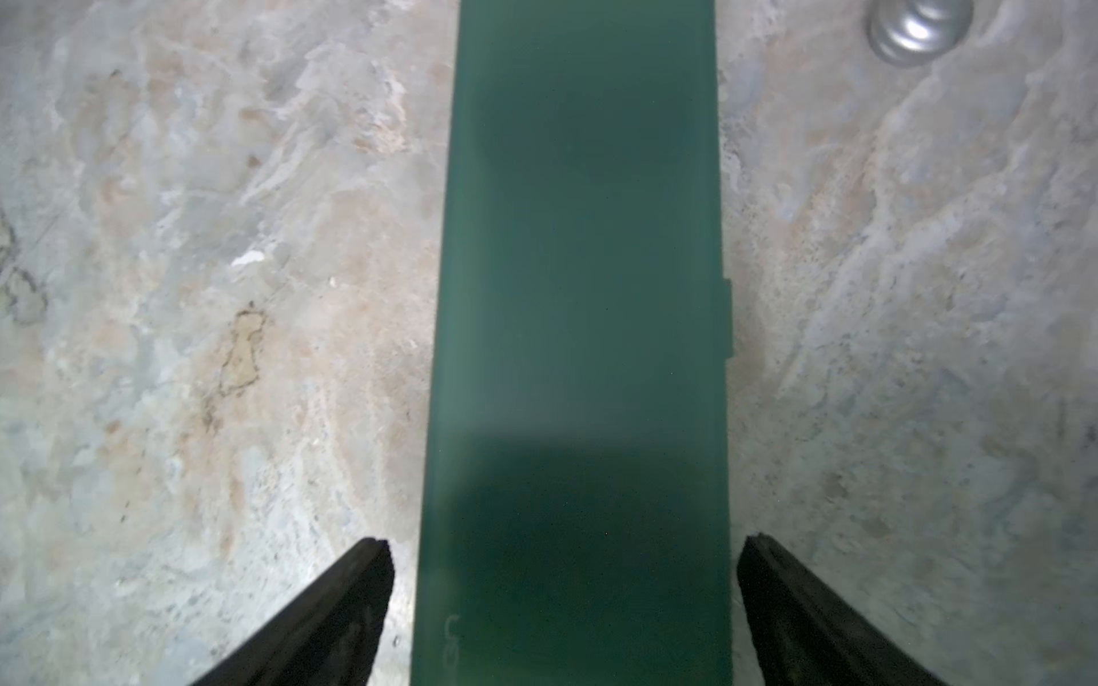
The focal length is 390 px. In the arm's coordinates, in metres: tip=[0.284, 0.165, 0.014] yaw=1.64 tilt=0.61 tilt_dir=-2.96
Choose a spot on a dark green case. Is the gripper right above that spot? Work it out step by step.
Dark green case: at (577, 567)
Going straight down, the gripper lands at: (558, 559)
Gap right in the image ≈ 0.005 m
Gap up in the image ≈ 0.002 m
Image right, in the arm's axes = (cos(yaw), sin(yaw)) = (cos(1.64), sin(1.64)) = (-0.069, 0.998)
Image up, in the arm's axes = (-sin(yaw), cos(yaw)) = (-0.998, -0.069)
Move = gap right × image right + gap up × image up = 0.005 × (-0.069, 0.998) + 0.002 × (-0.998, -0.069) = (-0.002, 0.005) m
Goal = tip + move = (0.284, 0.165) + (-0.002, 0.005) = (0.282, 0.170) m
Distance to move = √((-0.002)² + 0.005²) = 0.005 m
Lined up (within 0.02 m)? 0.005 < 0.02, so yes
